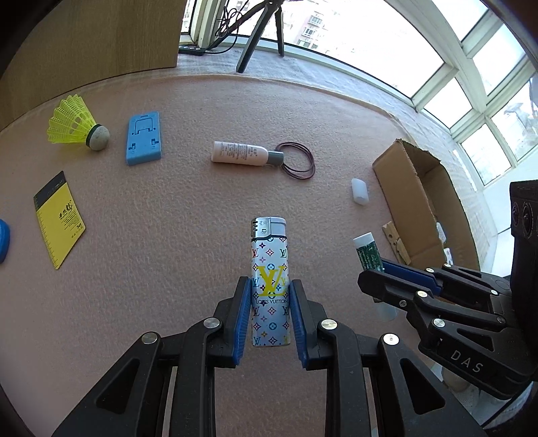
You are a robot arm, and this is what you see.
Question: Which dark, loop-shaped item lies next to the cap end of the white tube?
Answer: A dark hair tie or elastic band lies next to the cap end of the white tube.

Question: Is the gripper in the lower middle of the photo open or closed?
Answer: It is closed around a white patterned object.

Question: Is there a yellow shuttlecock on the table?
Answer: Yes, a yellow shuttlecock is lying on the table.

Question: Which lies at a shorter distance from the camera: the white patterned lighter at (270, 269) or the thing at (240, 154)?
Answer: The white patterned lighter

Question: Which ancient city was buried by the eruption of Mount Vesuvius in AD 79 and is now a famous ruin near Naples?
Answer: The city was Pompeii.

